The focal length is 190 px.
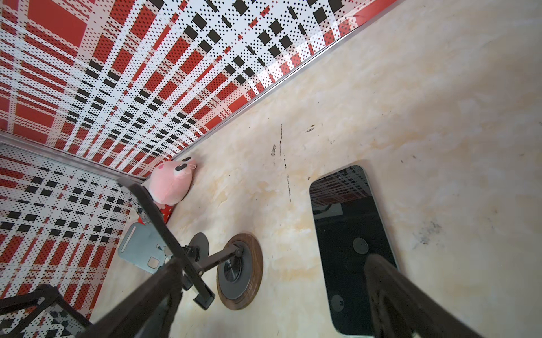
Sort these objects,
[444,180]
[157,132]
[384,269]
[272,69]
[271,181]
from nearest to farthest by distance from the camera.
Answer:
[384,269] < [444,180] < [271,181] < [272,69] < [157,132]

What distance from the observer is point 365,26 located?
1.064 ft

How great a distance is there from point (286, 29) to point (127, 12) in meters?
0.299

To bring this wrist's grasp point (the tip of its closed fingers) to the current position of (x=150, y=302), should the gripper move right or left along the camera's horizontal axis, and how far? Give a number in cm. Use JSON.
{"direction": "left", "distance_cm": 4.6}

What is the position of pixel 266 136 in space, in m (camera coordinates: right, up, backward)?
(-0.016, 0.051, -0.367)

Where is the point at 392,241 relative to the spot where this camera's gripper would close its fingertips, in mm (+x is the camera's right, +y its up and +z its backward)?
(112, -16, -83)

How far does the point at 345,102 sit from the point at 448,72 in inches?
4.33

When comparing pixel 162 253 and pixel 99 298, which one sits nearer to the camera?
pixel 162 253

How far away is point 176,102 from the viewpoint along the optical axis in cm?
53.1

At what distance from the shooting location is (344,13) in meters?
0.348

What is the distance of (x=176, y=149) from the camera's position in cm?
70.6

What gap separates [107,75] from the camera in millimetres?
454

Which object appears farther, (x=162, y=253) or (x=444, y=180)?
(x=162, y=253)

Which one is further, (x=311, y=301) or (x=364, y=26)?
(x=364, y=26)

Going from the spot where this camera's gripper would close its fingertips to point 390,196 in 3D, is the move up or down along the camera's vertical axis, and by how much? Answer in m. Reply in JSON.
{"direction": "up", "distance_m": 0.020}

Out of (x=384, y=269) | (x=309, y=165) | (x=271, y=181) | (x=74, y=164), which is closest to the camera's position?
(x=384, y=269)

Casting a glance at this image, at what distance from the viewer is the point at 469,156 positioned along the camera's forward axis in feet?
0.545

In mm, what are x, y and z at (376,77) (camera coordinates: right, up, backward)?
(139, 112, -260)

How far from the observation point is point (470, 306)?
134mm

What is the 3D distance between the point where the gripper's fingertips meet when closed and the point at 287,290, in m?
0.157

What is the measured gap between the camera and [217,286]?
0.940 ft

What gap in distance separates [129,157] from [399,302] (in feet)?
2.963

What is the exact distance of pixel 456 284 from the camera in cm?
14.3

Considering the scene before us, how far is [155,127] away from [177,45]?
29.8 centimetres

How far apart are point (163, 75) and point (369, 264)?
1.791ft

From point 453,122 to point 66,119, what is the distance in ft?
2.881

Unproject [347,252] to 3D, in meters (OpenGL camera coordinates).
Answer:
(0.074, -0.082, -0.191)
